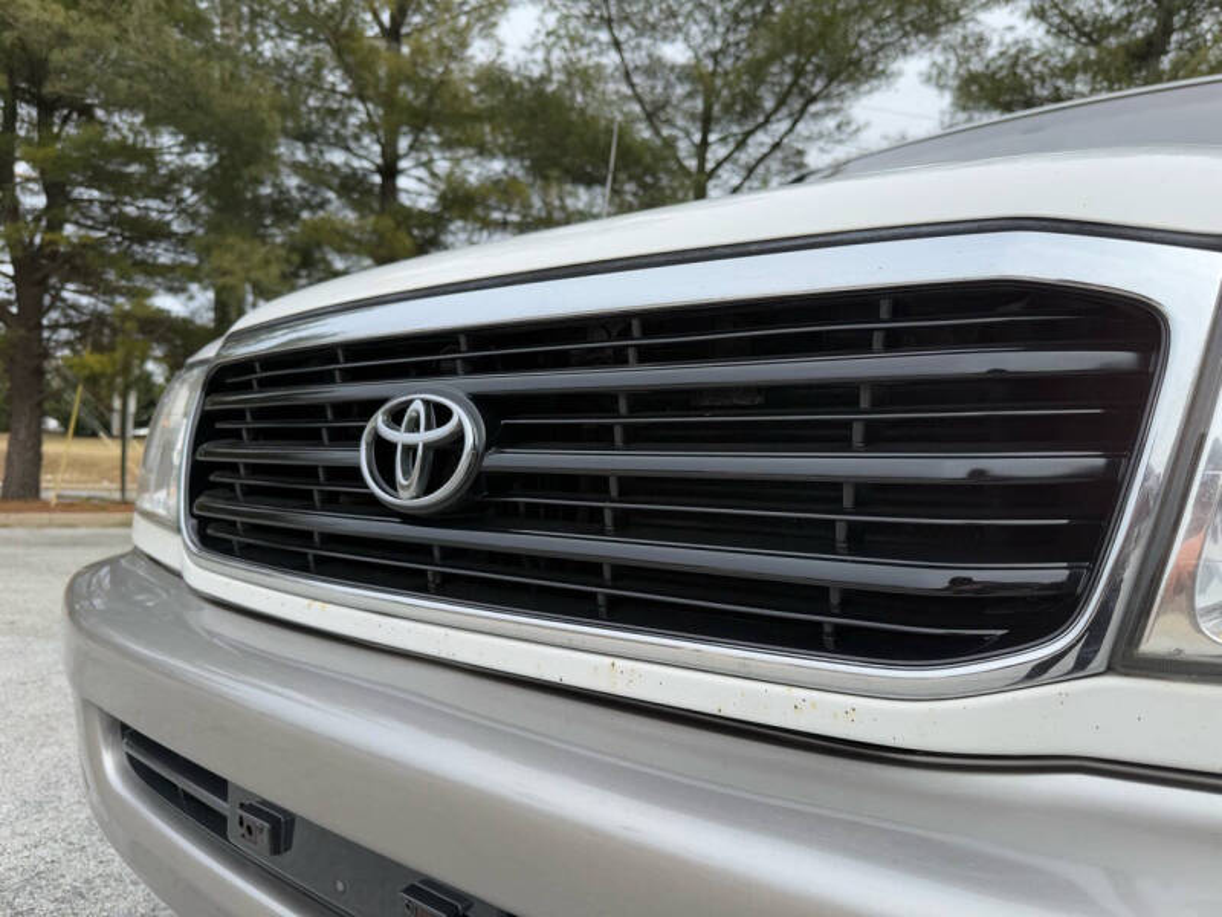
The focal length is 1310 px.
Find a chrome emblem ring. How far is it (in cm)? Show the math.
Position in the image: (422, 450)
Endpoints: (375, 495), (472, 404)
Size in the image = sqrt((472 - 375)^2 + (495 - 404)^2) = 133 px
Physical size ≈ 12.2 cm
Distance from the camera = focal length * physical size / size in the image = 1310 * 12.2 / 133 = 120.2 cm
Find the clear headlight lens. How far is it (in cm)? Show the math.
Position in the image: (167, 450)
Endpoints: (151, 518), (184, 370)
Size in the image = sqrt((184 - 151)^2 + (518 - 370)^2) = 152 px
Physical size ≈ 18.7 cm
Distance from the camera = focal length * physical size / size in the image = 1310 * 18.7 / 152 = 161.2 cm
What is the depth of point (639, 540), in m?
1.099
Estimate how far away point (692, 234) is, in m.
1.114
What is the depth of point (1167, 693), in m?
0.901
